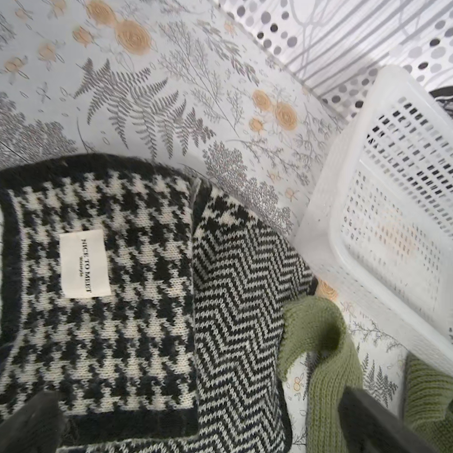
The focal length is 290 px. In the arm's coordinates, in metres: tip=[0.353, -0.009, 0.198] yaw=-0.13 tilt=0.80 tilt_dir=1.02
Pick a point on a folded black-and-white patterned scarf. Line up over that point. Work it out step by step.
Folded black-and-white patterned scarf: pixel (134, 335)
Spot straight below the gripper: (124, 354)
Gap right in the image ≈ 0.006 m
Gap up in the image ≈ 0.013 m
Image right, in the arm's axes = (cos(yaw), sin(yaw)) = (cos(-0.13), sin(-0.13)) = (0.992, -0.130)
Image up, in the arm's axes = (-sin(yaw), cos(yaw)) = (0.130, 0.992)
Move = gap right · image right + gap up · image up = 0.006 · (0.992, -0.130) + 0.013 · (0.130, 0.992) = (0.008, 0.012) m
Goal = tip + move = (0.353, -0.009) + (0.008, 0.012) = (0.361, 0.003) m
Distance to move = √(0.008² + 0.012²) = 0.014 m
Lined up already (within 0.02 m)? 0.014 < 0.02, so yes
